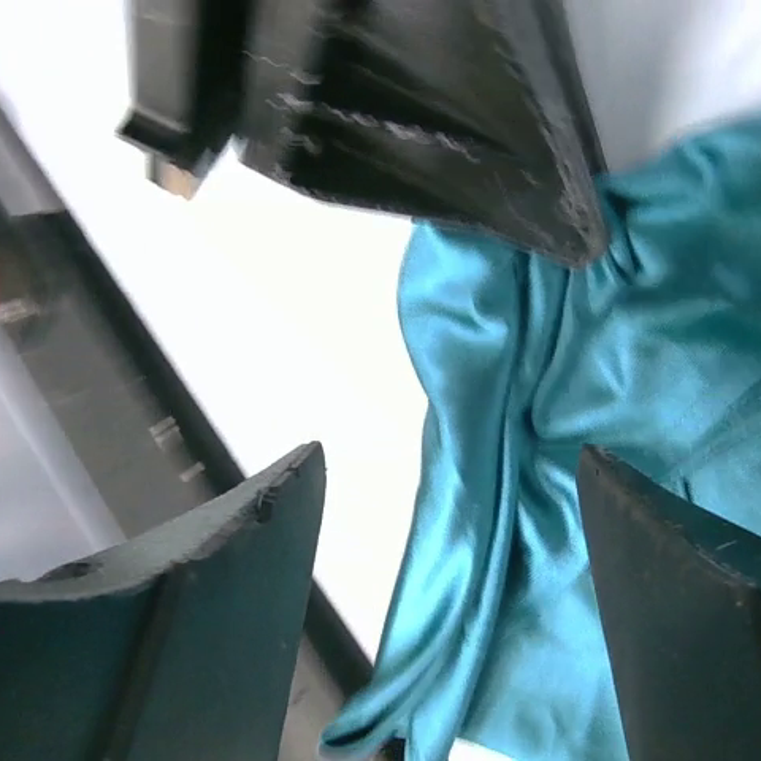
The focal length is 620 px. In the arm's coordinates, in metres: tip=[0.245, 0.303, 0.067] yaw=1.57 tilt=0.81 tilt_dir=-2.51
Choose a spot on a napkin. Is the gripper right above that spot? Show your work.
Napkin: at (734, 319)
Where the gripper would land: (531, 407)
Error right in the picture ≈ 0.053 m
Error up in the picture ≈ 0.031 m
Picture right, in the arm's axes = (cos(yaw), sin(yaw)) = (cos(1.57), sin(1.57)) = (0.001, 1.000)
Picture up, in the arm's axes = (-sin(yaw), cos(yaw)) = (-1.000, 0.001)
Move = error right × picture right + error up × picture up = 0.053 × (0.001, 1.000) + 0.031 × (-1.000, 0.001) = (-0.031, 0.053) m
Target = tip + move = (0.245, 0.303) + (-0.031, 0.053) = (0.214, 0.356) m
Length of the move = √((-0.031)² + 0.053²) = 0.061 m
Lined up (within 0.02 m)? 0.061 ≥ 0.02, so no
